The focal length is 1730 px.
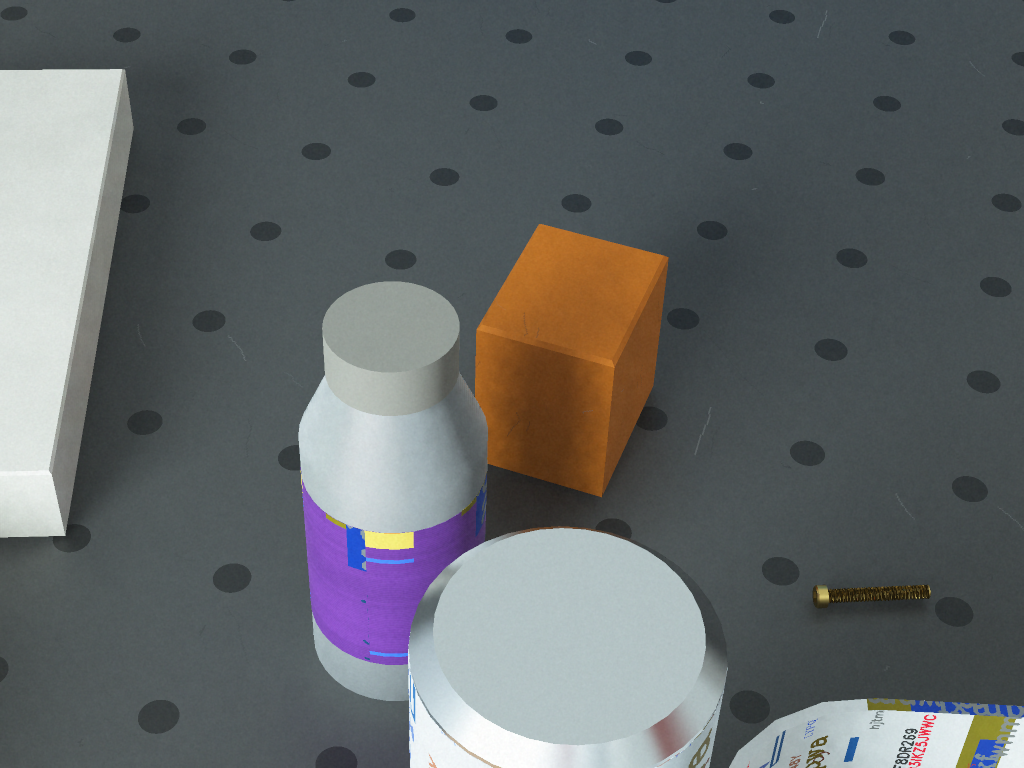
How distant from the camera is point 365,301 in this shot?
0.38 m

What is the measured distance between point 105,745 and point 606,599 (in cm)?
18.5

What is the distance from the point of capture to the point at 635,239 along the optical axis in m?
0.57

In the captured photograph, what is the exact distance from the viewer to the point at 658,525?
0.48m

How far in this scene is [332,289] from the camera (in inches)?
21.67

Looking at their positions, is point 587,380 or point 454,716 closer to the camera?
point 454,716

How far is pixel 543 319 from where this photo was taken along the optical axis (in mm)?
464

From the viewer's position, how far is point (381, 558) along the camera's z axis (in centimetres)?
39.8

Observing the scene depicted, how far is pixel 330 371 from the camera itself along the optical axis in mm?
377

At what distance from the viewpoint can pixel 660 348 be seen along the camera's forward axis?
0.54m

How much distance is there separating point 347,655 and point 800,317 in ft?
0.65

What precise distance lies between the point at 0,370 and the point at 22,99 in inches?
5.24

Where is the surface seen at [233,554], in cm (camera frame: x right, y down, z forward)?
(-7.6, 4.6, 46.9)

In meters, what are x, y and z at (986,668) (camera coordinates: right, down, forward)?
(0.123, 0.074, 0.449)

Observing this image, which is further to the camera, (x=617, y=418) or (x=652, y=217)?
(x=652, y=217)

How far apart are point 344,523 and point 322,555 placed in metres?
0.02

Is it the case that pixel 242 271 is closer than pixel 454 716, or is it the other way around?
pixel 454 716
